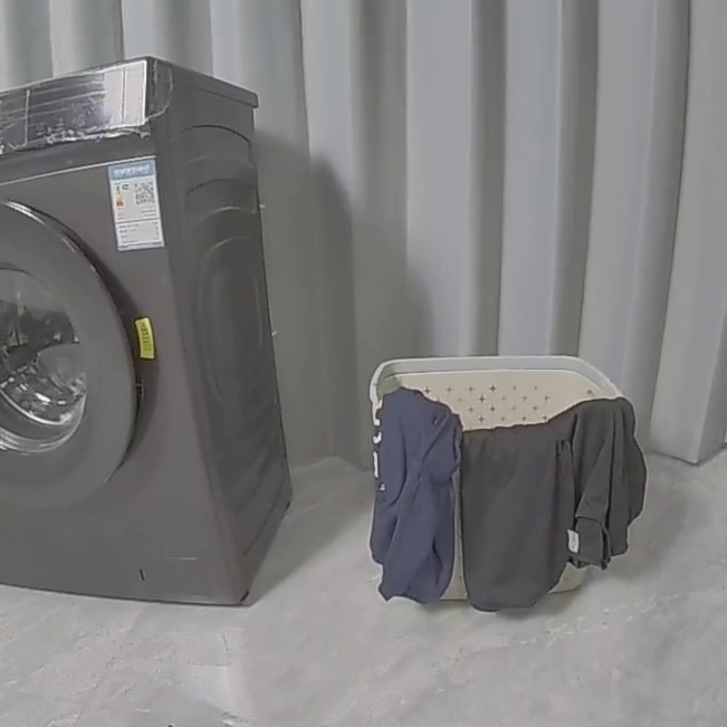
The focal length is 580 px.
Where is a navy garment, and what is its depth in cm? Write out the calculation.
Location: (417, 431)
Edge pixels: (410, 597), (420, 394)
Span in the image = sqrt((420 - 410)^2 + (597 - 394)^2) = 203 px
Physical span ≈ 29.2 cm
Depth = focal length * physical span / span in the image = 580 * 29.2 / 203 = 83.4 cm
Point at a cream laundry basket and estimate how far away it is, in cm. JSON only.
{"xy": [490, 390], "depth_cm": 106.4}
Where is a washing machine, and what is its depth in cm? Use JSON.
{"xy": [66, 235], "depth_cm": 67.6}
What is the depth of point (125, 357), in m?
0.703
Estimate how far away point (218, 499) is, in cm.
86.1
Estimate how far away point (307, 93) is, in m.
1.102
